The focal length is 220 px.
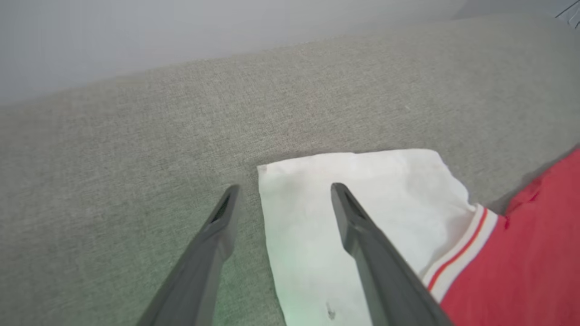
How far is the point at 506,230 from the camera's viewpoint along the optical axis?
0.181 m

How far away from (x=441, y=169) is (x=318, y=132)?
0.113 m

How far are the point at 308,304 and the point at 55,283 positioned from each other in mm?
163

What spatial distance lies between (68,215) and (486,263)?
314mm

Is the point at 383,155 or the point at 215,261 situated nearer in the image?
the point at 215,261

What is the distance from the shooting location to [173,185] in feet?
0.540

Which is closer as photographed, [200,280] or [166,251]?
[200,280]

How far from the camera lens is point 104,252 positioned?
0.141 m

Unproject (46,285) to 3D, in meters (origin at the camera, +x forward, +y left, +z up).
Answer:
(0.130, 0.154, -0.084)

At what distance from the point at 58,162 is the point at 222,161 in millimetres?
122

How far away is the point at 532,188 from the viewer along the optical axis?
0.669ft

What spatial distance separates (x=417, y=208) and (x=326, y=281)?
9.6 centimetres

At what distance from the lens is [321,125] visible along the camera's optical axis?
0.203 meters

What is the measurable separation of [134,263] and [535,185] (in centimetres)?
35.1

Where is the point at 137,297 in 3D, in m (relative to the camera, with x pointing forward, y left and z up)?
(0.133, 0.094, -0.090)

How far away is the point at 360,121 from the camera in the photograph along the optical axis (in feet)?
0.691

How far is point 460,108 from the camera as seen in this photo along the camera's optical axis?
236 millimetres

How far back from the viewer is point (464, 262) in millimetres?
166

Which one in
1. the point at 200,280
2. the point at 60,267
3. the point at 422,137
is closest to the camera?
the point at 200,280

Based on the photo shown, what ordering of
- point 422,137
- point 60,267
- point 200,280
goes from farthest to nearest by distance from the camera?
point 422,137 → point 60,267 → point 200,280

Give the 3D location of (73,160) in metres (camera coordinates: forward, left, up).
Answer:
(0.161, 0.162, -0.006)

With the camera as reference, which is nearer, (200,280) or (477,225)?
(200,280)

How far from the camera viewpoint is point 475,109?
239mm
